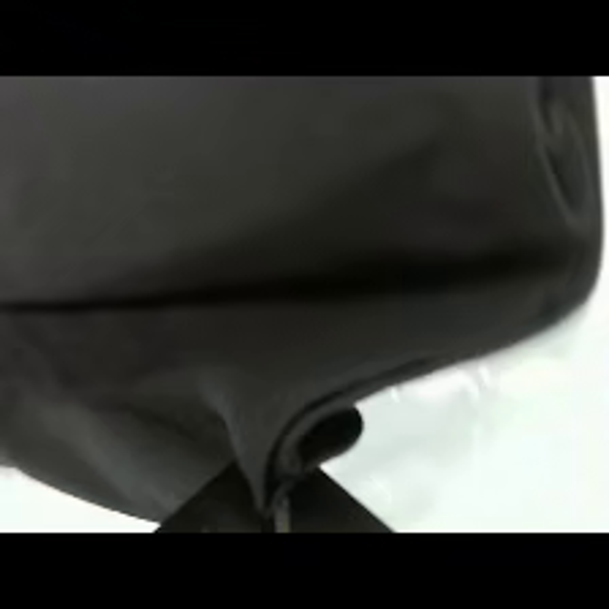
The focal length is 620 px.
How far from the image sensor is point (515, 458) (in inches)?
10.01

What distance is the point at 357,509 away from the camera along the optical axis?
14.3cm

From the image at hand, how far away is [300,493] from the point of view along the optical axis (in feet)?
0.50

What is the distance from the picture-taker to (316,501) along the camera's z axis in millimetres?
147
